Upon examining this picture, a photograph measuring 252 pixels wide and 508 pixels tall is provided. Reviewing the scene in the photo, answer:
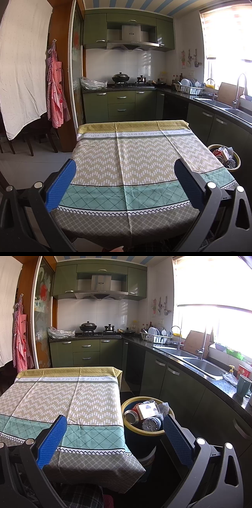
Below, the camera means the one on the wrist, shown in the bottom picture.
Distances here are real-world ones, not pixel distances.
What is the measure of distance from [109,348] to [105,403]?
1.68 m

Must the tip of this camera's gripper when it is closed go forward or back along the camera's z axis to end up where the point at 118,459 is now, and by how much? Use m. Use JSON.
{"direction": "forward", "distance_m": 0.108}

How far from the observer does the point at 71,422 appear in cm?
32.1

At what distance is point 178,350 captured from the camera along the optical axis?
4.056 feet

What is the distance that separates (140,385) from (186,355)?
2.063 ft

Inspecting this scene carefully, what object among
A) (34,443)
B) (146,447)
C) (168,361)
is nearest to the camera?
(34,443)

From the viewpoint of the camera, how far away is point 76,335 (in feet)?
6.08

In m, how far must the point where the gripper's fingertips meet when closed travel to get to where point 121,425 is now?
0.23

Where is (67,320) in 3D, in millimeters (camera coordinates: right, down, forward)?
(-1128, -1257, 1954)

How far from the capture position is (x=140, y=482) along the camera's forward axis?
0.65 meters

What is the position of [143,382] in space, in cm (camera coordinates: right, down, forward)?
(19.7, 0.5, 132.1)

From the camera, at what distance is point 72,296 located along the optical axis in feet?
5.55

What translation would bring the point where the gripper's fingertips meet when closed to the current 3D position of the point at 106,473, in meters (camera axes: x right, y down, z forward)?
(-0.025, 0.167, 0.081)

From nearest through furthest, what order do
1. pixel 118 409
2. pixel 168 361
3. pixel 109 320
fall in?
pixel 118 409 → pixel 168 361 → pixel 109 320

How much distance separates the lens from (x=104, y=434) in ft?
0.99

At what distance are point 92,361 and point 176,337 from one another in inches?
54.83

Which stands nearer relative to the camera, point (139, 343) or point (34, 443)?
point (34, 443)

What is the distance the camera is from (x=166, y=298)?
1447 mm

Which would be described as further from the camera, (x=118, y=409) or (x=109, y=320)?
(x=109, y=320)

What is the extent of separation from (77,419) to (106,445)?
127 mm

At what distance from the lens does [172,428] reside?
92mm

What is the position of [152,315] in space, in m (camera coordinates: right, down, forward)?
(0.505, -1.208, 1.907)

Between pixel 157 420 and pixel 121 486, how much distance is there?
0.26 meters

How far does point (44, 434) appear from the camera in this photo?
68 millimetres

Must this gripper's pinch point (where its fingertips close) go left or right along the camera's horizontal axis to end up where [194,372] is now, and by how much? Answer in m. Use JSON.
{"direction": "right", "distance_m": 0.408}

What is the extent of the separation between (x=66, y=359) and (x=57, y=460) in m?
1.93

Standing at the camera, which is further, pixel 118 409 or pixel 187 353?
pixel 187 353
